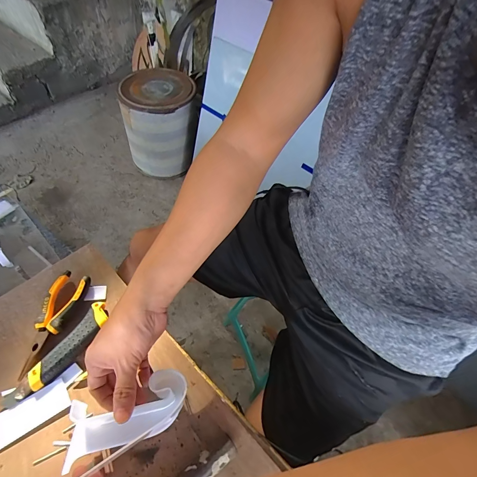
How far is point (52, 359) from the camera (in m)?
0.391
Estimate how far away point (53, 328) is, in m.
0.415
